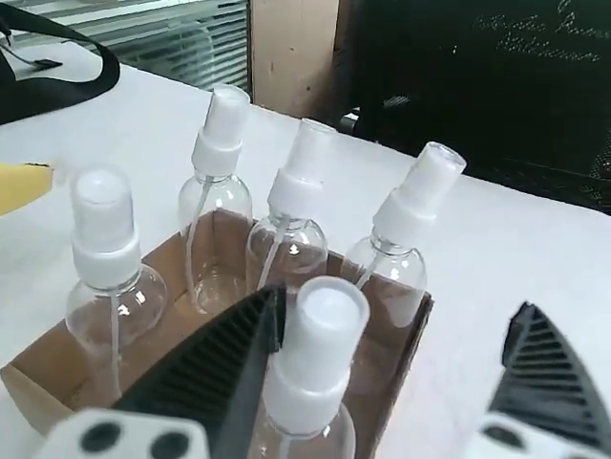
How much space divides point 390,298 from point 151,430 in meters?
0.164

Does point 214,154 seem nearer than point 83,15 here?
Yes

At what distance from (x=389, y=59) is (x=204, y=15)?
1.962 feet

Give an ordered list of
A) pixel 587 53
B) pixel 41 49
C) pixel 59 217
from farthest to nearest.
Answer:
pixel 41 49, pixel 587 53, pixel 59 217

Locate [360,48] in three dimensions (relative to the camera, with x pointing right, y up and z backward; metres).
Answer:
(0.069, 0.267, -0.636)

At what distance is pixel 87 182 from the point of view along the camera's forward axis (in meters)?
0.143

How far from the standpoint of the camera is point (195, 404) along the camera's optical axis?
86 millimetres

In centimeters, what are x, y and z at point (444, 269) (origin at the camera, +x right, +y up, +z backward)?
(11.2, -3.4, -36.9)

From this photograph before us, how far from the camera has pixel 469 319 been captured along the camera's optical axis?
32.7 centimetres

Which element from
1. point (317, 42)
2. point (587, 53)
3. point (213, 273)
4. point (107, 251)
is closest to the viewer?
point (107, 251)

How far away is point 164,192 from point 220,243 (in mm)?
185

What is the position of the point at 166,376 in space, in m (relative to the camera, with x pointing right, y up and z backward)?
(-0.031, -0.031, -0.091)

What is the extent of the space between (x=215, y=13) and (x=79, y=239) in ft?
3.394

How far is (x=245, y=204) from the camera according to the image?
0.246 m

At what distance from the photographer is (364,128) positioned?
707 mm

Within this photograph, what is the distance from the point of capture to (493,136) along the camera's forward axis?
1.929 feet

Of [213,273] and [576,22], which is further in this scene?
[576,22]

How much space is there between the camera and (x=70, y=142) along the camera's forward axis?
1.523ft

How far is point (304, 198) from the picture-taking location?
202 millimetres

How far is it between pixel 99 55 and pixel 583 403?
756 millimetres

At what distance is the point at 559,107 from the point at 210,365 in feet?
1.827

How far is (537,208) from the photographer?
459 millimetres

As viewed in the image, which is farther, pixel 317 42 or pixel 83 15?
pixel 317 42
